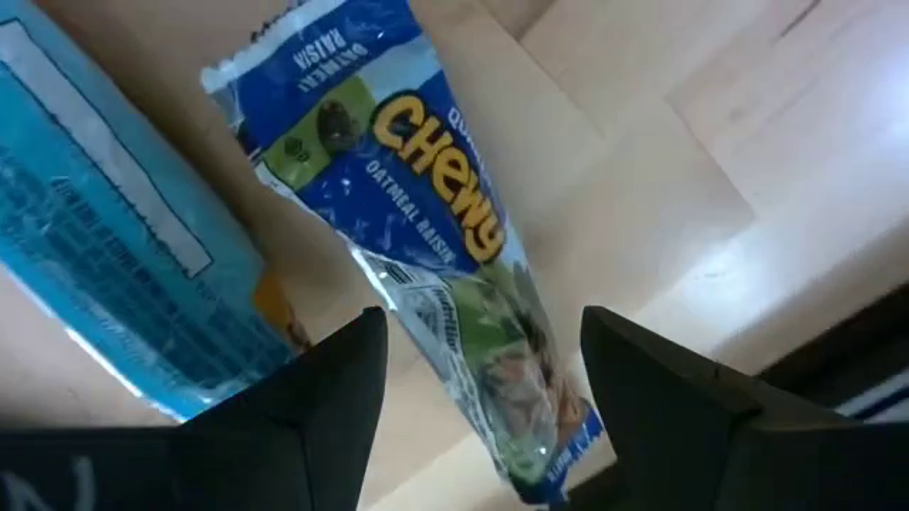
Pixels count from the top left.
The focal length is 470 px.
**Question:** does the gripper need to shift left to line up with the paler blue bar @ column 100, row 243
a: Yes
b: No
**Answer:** a

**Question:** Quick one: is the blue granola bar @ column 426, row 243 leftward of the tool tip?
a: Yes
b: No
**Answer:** a

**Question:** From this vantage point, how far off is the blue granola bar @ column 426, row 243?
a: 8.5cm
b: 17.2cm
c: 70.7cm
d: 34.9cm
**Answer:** a

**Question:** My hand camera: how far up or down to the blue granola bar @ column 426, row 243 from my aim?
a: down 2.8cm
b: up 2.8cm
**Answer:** b

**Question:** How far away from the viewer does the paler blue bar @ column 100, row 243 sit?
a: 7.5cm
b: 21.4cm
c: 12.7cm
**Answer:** a

